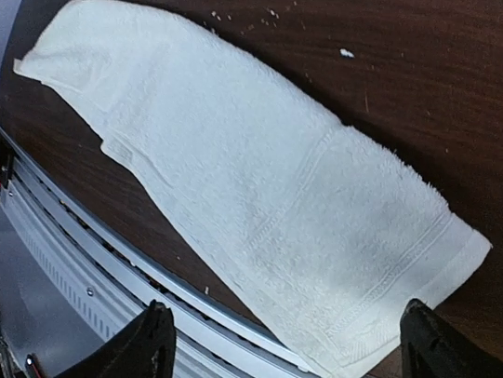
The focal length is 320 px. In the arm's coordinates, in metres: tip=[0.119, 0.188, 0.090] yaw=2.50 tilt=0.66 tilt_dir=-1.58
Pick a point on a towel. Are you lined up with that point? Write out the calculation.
Towel: at (324, 233)
Where the gripper would land if it went straight down: (344, 266)
Error right in the image ~ -0.011 m
Error up in the image ~ 0.018 m
Image right, in the arm's axes = (cos(yaw), sin(yaw)) = (cos(2.50), sin(2.50)) = (-0.801, 0.598)
Image up, in the arm's axes = (-sin(yaw), cos(yaw)) = (-0.598, -0.801)
Move = error right * image right + error up * image up = -0.011 * (-0.801, 0.598) + 0.018 * (-0.598, -0.801) = (-0.002, -0.021) m
Target = tip + move = (0.119, 0.188) + (-0.002, -0.021) = (0.117, 0.167) m
Distance to move = sqrt((-0.002)**2 + (-0.021)**2) = 0.021 m
Lined up (within 0.02 m)? 0.021 >= 0.02, so no
